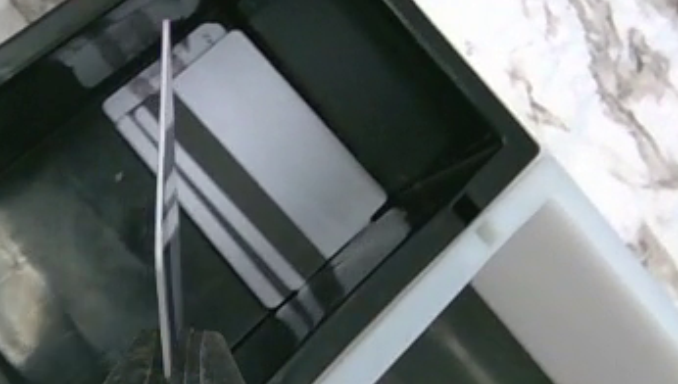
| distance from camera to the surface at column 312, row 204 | 0.31 meters |
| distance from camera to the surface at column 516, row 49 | 0.37 meters |
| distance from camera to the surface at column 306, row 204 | 0.31 meters |
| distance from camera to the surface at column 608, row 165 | 0.38 meters |
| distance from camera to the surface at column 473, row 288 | 0.33 meters |
